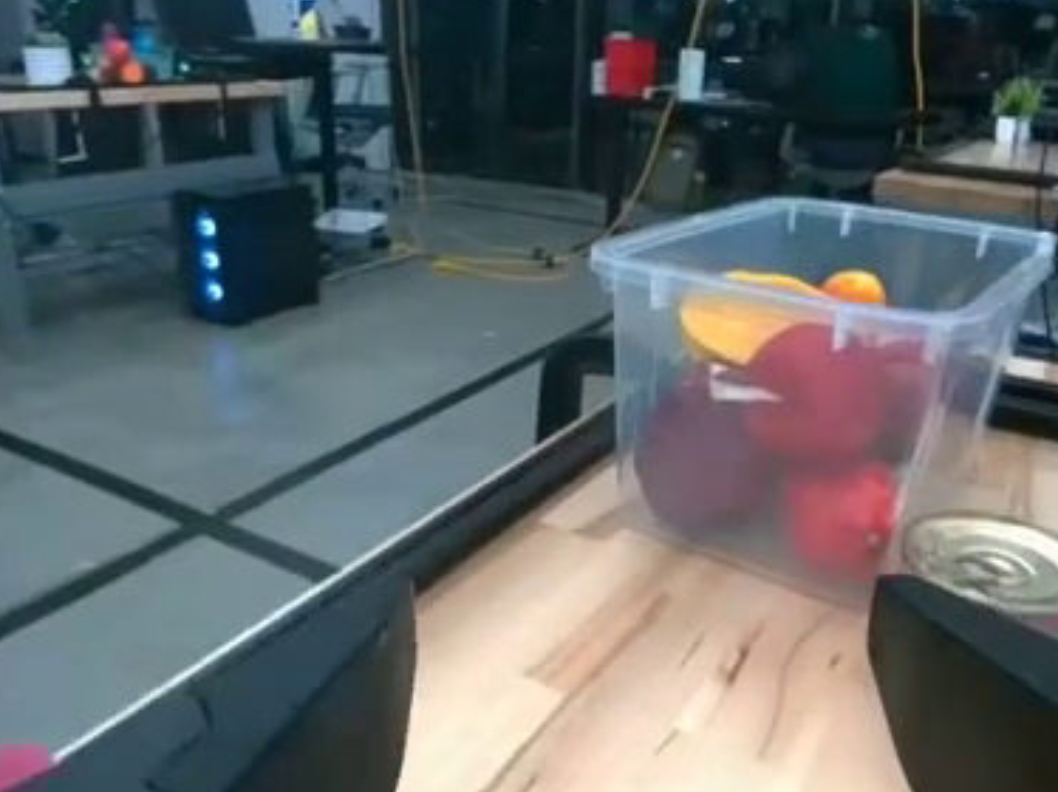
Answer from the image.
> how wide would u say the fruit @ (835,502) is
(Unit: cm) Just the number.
5.0
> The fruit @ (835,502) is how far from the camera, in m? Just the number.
0.419
